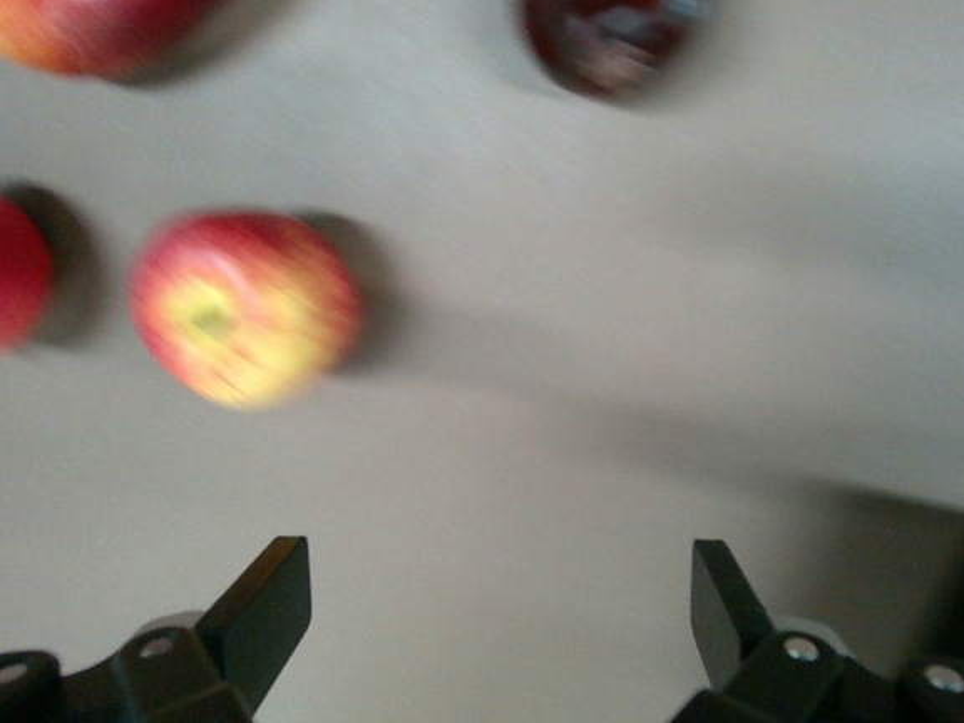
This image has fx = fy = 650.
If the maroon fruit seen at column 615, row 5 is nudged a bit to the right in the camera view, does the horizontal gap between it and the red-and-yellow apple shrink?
no
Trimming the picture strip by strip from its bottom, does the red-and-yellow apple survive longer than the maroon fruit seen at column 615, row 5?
no
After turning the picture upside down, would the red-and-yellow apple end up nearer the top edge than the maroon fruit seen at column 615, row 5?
yes
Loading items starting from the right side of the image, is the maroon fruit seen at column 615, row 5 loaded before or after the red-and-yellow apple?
before
